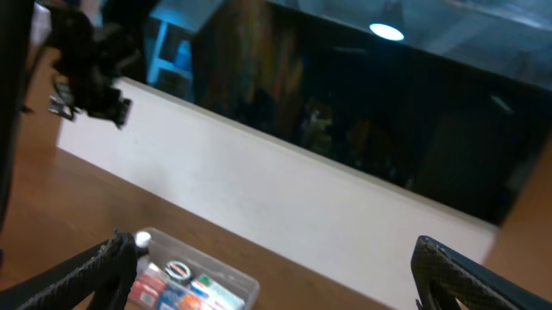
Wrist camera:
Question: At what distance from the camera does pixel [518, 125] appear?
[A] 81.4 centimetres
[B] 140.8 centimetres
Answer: [A] 81.4 centimetres

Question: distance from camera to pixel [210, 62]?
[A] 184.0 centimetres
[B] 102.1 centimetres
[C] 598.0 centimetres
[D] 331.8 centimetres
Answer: [B] 102.1 centimetres

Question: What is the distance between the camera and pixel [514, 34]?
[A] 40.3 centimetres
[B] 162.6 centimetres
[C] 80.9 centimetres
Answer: [C] 80.9 centimetres

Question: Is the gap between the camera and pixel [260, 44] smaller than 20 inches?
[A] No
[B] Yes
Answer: [A] No

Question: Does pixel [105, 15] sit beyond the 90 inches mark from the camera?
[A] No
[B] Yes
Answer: [A] No

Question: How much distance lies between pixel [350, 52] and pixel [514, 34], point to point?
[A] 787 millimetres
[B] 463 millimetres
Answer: [B] 463 millimetres

